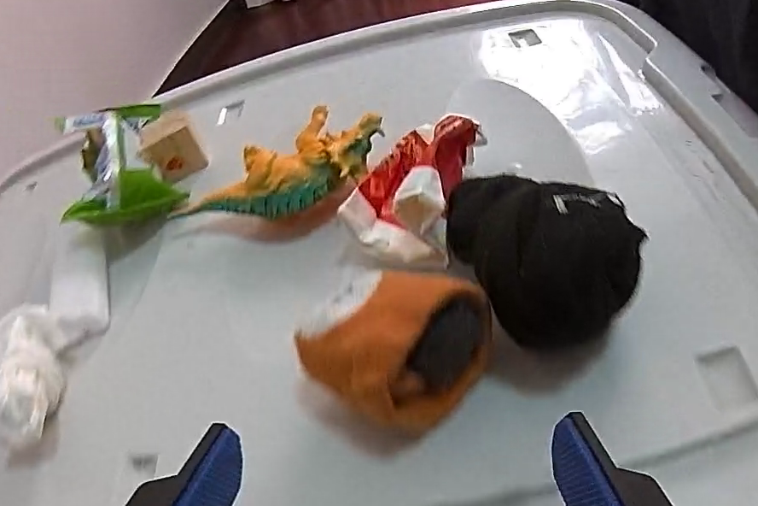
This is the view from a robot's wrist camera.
Question: If tape were laid horizontally from the left edge of the picture, which would it reach using less tape, the red-white wrapper near (410, 189) or the crumpled tissue?
Answer: the crumpled tissue

Question: Listing the toy dinosaur and the crumpled tissue by position from left to right, someone accidentally reversed the order. Which ended up last, the crumpled tissue or the toy dinosaur?
Answer: the crumpled tissue

Question: If the image is revealed gradually from the bottom up, which of the green wrapper near (115, 178) or the black sock ball appears first?
Answer: the black sock ball

Question: If a divider is placed between the toy dinosaur and the black sock ball, on which side of it in the image does the black sock ball end up, right or left?
Answer: right

Question: From which side of the photo should a sideways-moving cover start so that the red-white wrapper near (410, 189) stays visible longer than the small wooden cube near (176, 146), left or right?
Answer: left

Question: If a finger tracing straight across the picture must touch the orange sock roll before the green wrapper near (115, 178), does it start from the left or right?
Answer: right

